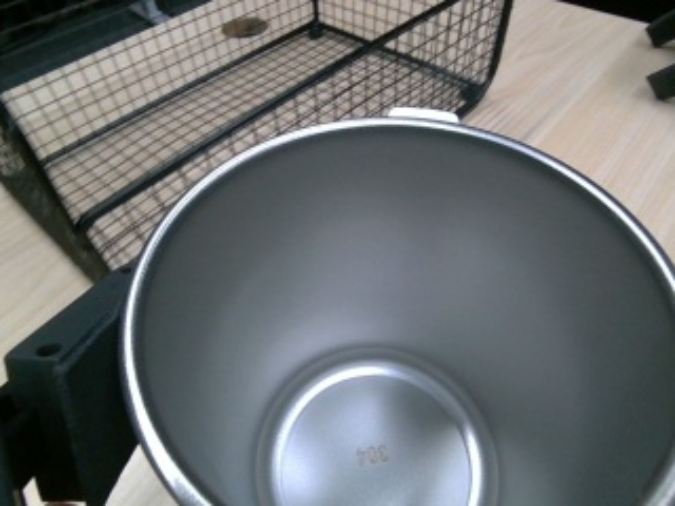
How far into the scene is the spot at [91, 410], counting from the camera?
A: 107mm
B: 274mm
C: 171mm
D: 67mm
D
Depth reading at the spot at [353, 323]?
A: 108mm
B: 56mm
A
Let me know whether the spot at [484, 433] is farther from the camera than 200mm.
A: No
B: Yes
A
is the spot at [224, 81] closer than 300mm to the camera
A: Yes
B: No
B
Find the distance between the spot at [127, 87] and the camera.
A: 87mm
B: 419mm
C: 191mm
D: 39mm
B
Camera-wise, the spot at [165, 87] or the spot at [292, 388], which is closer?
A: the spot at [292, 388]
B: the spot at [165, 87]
A
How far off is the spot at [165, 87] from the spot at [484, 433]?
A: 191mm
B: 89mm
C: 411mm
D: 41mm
C
